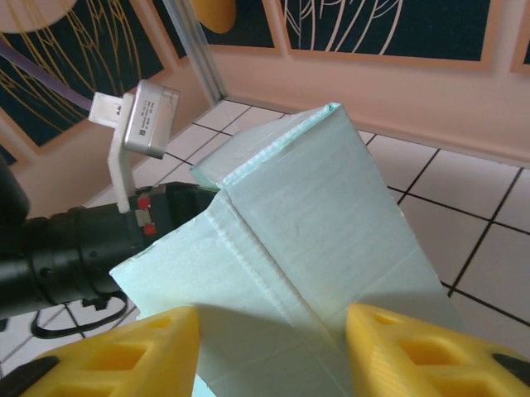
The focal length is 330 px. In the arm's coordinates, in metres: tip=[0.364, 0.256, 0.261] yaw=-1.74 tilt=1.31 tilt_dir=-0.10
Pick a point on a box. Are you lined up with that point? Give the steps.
Box: at (306, 232)
Where the gripper would land, going straight down: (272, 322)
Offset right in the image ≈ 0.015 m
Offset up in the image ≈ 0.015 m
Image right, in the arm's axes = (cos(yaw), sin(yaw)) = (cos(-1.74), sin(-1.74)) = (-0.168, -0.986)
Image up, in the arm's axes = (-sin(yaw), cos(yaw)) = (0.986, -0.168)
Move = offset right * image right + offset up * image up = 0.015 * (-0.168, -0.986) + 0.015 * (0.986, -0.168) = (0.012, -0.017) m
Target = tip + move = (0.364, 0.256) + (0.012, -0.017) = (0.376, 0.239) m
Distance to move = sqrt(0.012^2 + (-0.017)^2) = 0.021 m
Lined up (within 0.02 m)? 0.021 >= 0.02, so no
